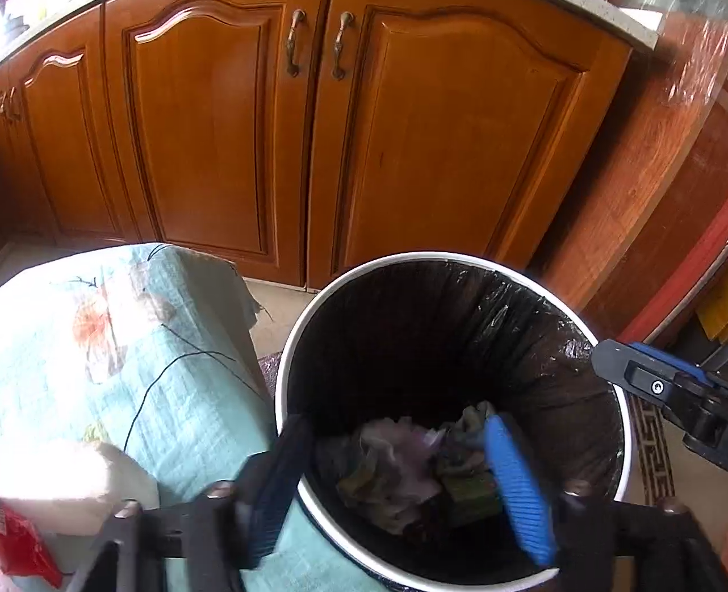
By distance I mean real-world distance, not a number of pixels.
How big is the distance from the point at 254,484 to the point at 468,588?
0.324 feet

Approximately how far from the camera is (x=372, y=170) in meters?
0.57

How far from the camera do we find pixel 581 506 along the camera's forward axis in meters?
0.06

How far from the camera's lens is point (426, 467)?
9.56 inches

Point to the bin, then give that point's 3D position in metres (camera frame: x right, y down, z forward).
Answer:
[302, 333], at (-0.031, 0.018, 0.177)

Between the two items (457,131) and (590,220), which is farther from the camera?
(590,220)

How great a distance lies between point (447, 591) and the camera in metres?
0.10

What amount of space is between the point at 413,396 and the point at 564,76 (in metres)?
0.49

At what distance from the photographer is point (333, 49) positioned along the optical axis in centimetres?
42.4

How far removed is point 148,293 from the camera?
21.1 centimetres

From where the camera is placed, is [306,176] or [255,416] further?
[306,176]

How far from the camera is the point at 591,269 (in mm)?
556

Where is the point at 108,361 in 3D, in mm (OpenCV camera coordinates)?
(-156, 34, 171)

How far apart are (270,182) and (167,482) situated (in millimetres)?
565

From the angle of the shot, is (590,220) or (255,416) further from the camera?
(590,220)

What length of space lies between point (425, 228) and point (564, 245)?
31.4 centimetres

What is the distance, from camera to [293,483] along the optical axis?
9.3 cm

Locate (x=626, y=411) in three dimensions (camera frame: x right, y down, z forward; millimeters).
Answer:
(153, 65, 158)
